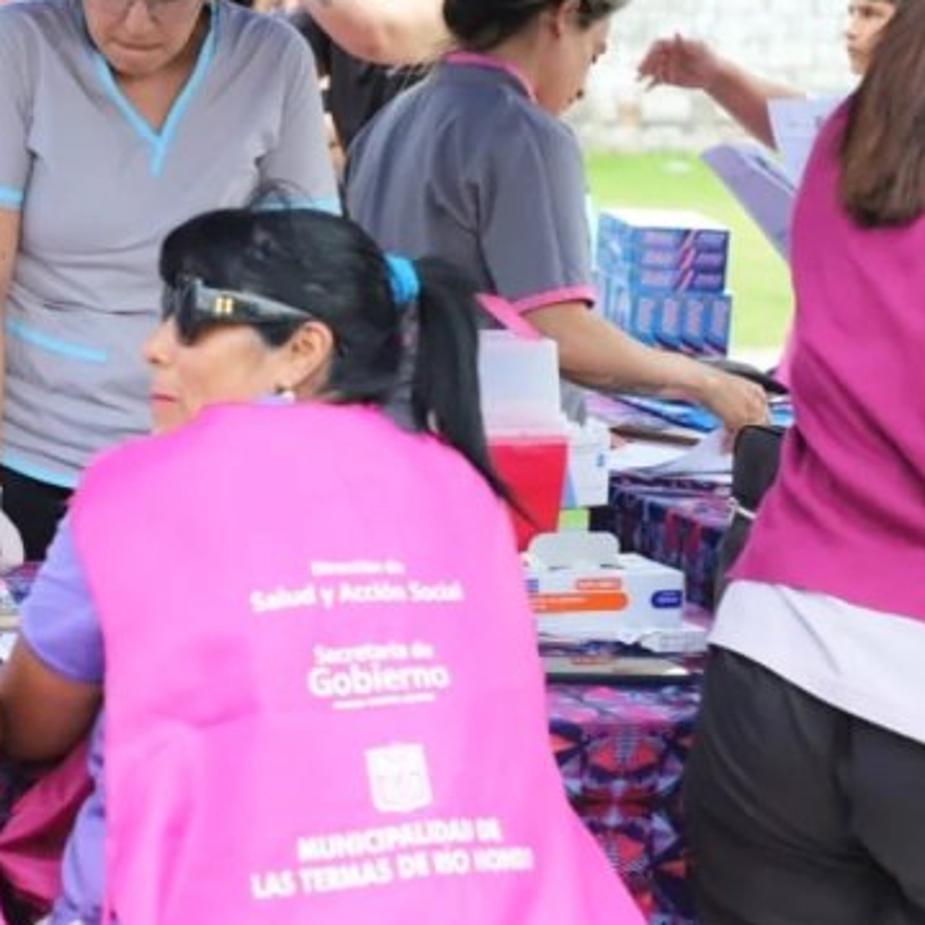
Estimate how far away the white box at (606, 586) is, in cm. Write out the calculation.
Edge pixels: (527, 584), (685, 584)
Physical span ≈ 16.4 cm
Span in the image = 685 - 527 = 158 px
Focal length ≈ 2660 px
Depth = focal length * physical span / span in the image = 2660 * 16.4 / 158 = 276.1 cm
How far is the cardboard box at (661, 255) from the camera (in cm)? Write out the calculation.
Edge pixels: (594, 249), (729, 252)
Physical span ≈ 21.8 cm
Span in the image = sqrt((729 - 594)^2 + (252 - 249)^2) = 135 px
Depth = focal length * physical span / span in the image = 2660 * 21.8 / 135 = 429.5 cm
